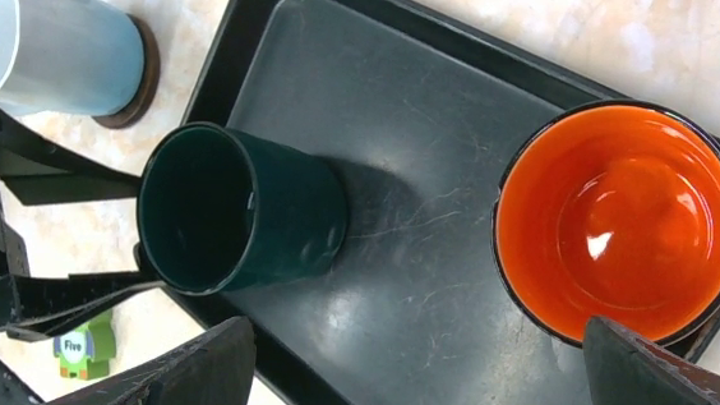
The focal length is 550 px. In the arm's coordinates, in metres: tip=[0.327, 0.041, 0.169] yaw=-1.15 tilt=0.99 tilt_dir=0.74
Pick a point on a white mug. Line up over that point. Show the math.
White mug: pixel (44, 45)
Where the gripper would land: (549, 306)
Offset right in the picture ≈ -0.302 m
Offset up in the picture ≈ 0.162 m
Picture right, in the arm's axes = (cos(yaw), sin(yaw)) = (cos(-1.15), sin(-1.15)) = (0.408, -0.913)
Picture up, in the arm's axes = (-sin(yaw), cos(yaw)) = (0.913, 0.408)
Move = offset right × picture right + offset up × picture up = -0.302 × (0.408, -0.913) + 0.162 × (0.913, 0.408) = (0.025, 0.342) m
Target = tip + move = (0.327, 0.041) + (0.025, 0.342) = (0.352, 0.383) m
Length of the move = √(0.025² + 0.342²) = 0.343 m
Already lined up (within 0.02 m)? 0.343 ≥ 0.02, so no
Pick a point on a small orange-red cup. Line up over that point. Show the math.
Small orange-red cup: pixel (622, 211)
Where the gripper would land: (549, 306)
Offset right in the picture ≈ 0.039 m
Offset up in the picture ≈ 0.047 m
Picture right, in the arm's axes = (cos(yaw), sin(yaw)) = (cos(-1.15), sin(-1.15)) = (0.408, -0.913)
Picture up, in the arm's axes = (-sin(yaw), cos(yaw)) = (0.913, 0.408)
Move = offset right × picture right + offset up × picture up = 0.039 × (0.408, -0.913) + 0.047 × (0.913, 0.408) = (0.059, -0.016) m
Target = tip + move = (0.327, 0.041) + (0.059, -0.016) = (0.386, 0.025) m
Length of the move = √(0.059² + (-0.016)²) = 0.061 m
Already lined up (within 0.02 m)? 0.061 ≥ 0.02, so no
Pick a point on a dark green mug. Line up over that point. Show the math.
Dark green mug: pixel (224, 208)
Where the gripper would land: (549, 306)
Offset right in the picture ≈ -0.190 m
Offset up in the picture ≈ 0.056 m
Picture right, in the arm's axes = (cos(yaw), sin(yaw)) = (cos(-1.15), sin(-1.15)) = (0.408, -0.913)
Picture up, in the arm's axes = (-sin(yaw), cos(yaw)) = (0.913, 0.408)
Move = offset right × picture right + offset up × picture up = -0.190 × (0.408, -0.913) + 0.056 × (0.913, 0.408) = (-0.026, 0.196) m
Target = tip + move = (0.327, 0.041) + (-0.026, 0.196) = (0.301, 0.237) m
Length of the move = √((-0.026)² + 0.196²) = 0.198 m
Already lined up (within 0.02 m)? 0.198 ≥ 0.02, so no
